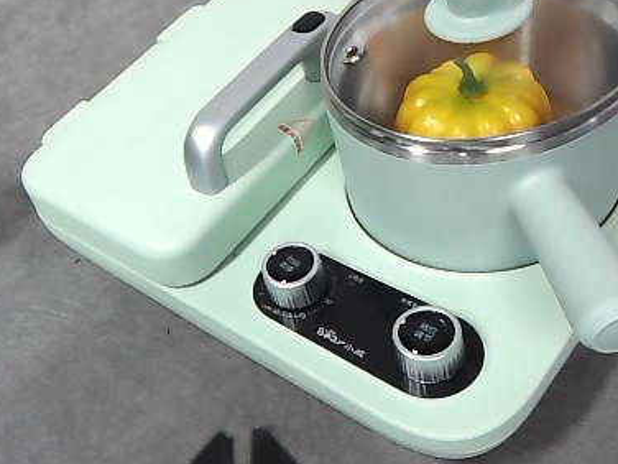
- Camera-wise, the point at column 454, row 226 or the point at column 577, row 329, which is closer?
[A] the point at column 577, row 329 [B] the point at column 454, row 226
- A
- Camera-wise, the point at column 272, row 13 or the point at column 240, row 269, which is closer?
[A] the point at column 240, row 269 [B] the point at column 272, row 13
- A
- How far is the point at column 474, row 448 from where the picture was taken?
[A] 13.6 in [B] 7.2 in
- A
- Tell me if the point at column 577, row 140 is beyond 34 in from the camera.
[A] No [B] Yes
- A
- For this image, is the point at column 511, row 438 less than 10 in away from the camera?
[A] Yes [B] No
- B
- The point at column 511, row 438 is how far from the point at column 474, row 448?
[A] 2.3 in [B] 1.3 in [C] 3.9 in
- A
